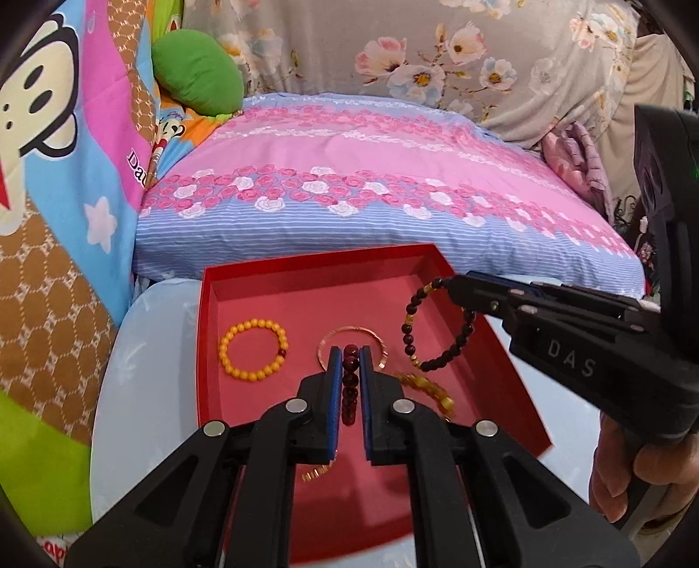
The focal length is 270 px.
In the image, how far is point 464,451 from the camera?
63 millimetres

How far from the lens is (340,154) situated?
454 mm

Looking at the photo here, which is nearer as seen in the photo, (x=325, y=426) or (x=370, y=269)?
(x=325, y=426)

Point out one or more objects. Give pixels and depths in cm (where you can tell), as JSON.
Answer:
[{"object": "yellow bead bracelet", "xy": [254, 348]}, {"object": "amber bracelet", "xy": [430, 389]}, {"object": "dark red bead bracelet", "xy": [350, 385]}, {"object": "red tray", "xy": [306, 269], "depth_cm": 26.0}, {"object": "green pillow", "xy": [197, 79], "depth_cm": 43.2}, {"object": "thin rose-gold bangle", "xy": [354, 334]}]

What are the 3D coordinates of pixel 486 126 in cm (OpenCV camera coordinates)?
(58.5, -67.0, 89.6)

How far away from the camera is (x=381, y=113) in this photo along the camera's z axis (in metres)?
0.740

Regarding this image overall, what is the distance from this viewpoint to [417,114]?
31.15 inches

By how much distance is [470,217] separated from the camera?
1.213 ft

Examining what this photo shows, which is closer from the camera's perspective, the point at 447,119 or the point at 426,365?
the point at 426,365

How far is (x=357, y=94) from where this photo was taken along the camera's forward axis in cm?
82.9

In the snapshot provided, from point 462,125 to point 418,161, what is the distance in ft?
1.623

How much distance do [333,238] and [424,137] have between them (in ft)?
1.750

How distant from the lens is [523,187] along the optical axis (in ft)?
1.783

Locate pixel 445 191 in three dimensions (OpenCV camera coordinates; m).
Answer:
(0.162, -0.156, 0.415)

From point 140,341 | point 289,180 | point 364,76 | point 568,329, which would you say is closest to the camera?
point 568,329

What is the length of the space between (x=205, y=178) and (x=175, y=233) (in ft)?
0.412

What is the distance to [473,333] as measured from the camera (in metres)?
0.236

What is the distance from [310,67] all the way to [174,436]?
105.1 cm
